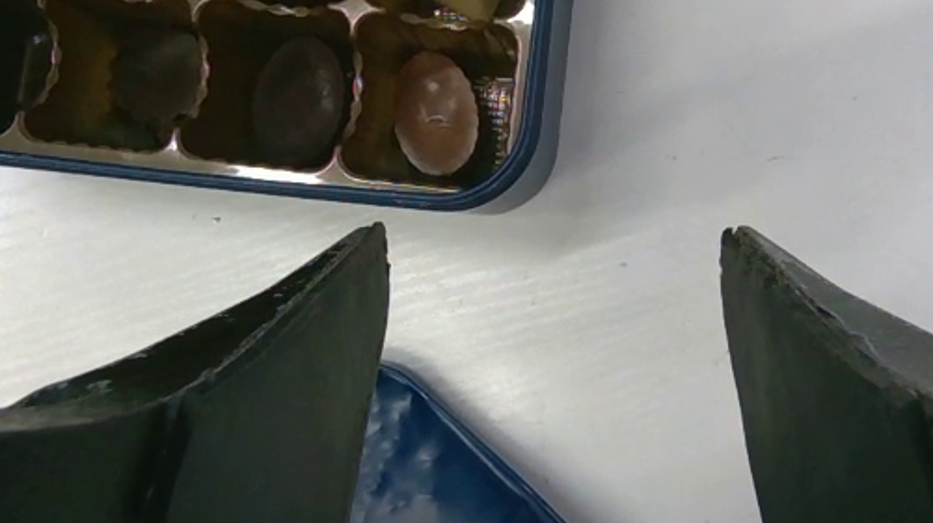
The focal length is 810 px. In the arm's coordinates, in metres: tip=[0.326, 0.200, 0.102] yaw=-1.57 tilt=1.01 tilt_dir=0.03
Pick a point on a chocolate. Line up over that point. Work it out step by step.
Chocolate: at (434, 101)
Going straight down, the gripper lands at: (570, 244)
Gap right in the image ≈ -0.037 m
Gap up in the image ≈ 0.040 m
Image right, in the arm's axes = (cos(yaw), sin(yaw)) = (cos(-1.57), sin(-1.57)) = (0.001, -1.000)
Image up, in the arm's axes = (-sin(yaw), cos(yaw)) = (1.000, 0.001)
Move = gap right · image right + gap up · image up = -0.037 · (0.001, -1.000) + 0.040 · (1.000, 0.001) = (0.040, 0.037) m
New position = tip + move = (0.326, 0.200) + (0.040, 0.037) = (0.366, 0.237) m
Length of the move = √(0.040² + 0.037²) = 0.054 m
Already lined up (within 0.02 m)? 0.054 ≥ 0.02, so no
